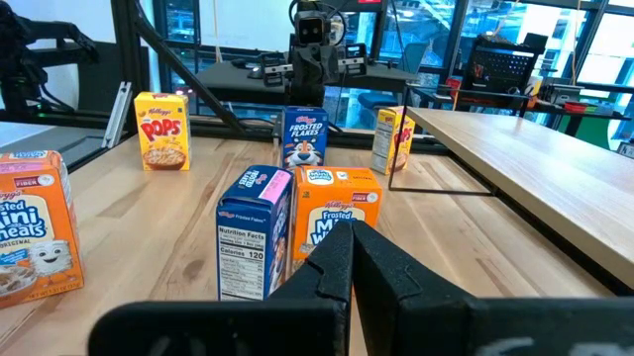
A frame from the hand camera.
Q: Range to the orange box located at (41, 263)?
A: 10.6 inches
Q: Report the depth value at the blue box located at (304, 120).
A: 20.7 inches
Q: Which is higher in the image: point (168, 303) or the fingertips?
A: the fingertips
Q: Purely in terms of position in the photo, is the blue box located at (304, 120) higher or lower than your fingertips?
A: higher
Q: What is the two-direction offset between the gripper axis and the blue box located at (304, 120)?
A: 1.7 inches to the left, then 1.5 inches down
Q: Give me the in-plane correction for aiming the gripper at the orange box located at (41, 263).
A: 9.9 inches to the left, then 4.2 inches down
